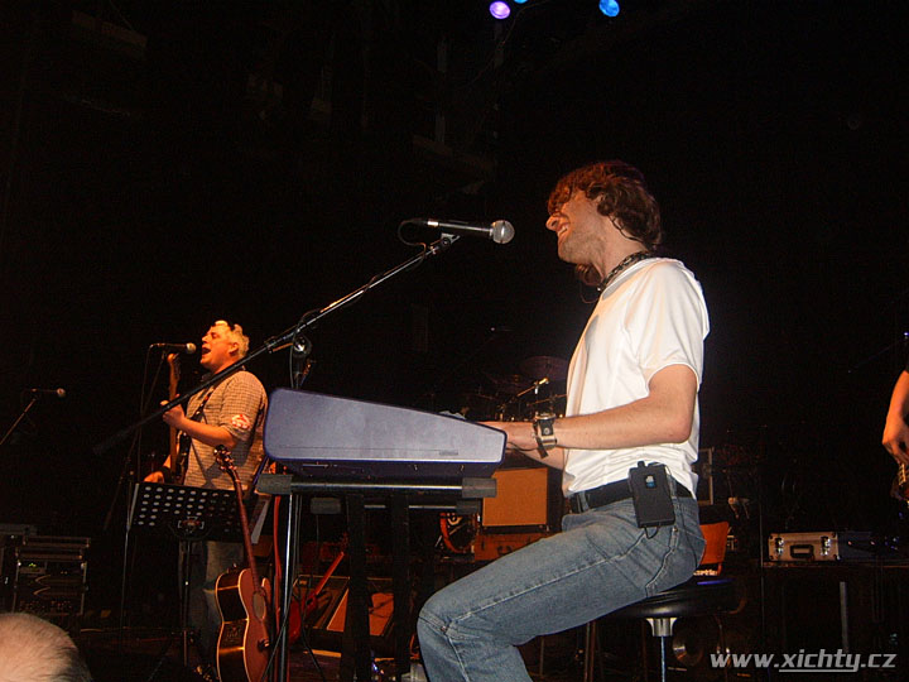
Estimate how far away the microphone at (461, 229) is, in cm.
206.0
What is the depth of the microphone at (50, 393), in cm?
545.0
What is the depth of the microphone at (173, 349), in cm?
498.0
